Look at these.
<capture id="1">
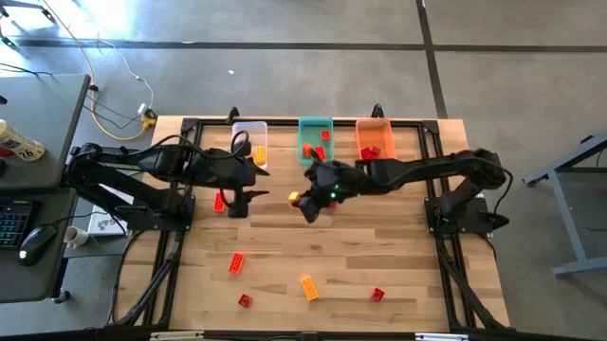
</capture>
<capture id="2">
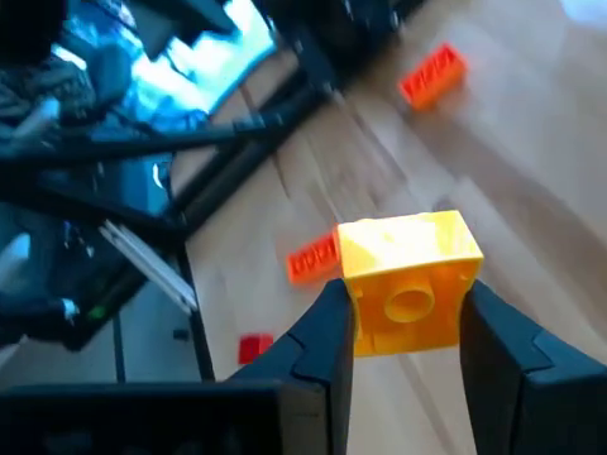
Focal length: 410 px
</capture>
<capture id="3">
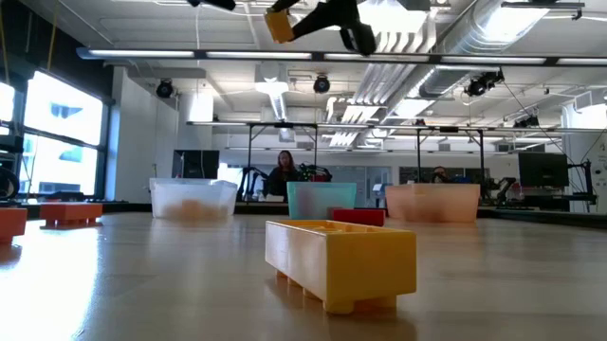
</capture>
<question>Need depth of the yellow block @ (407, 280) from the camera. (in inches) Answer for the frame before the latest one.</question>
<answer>Estimated at 3.7 inches.</answer>
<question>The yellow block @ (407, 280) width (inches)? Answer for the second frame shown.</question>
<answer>About 1.2 inches across.</answer>
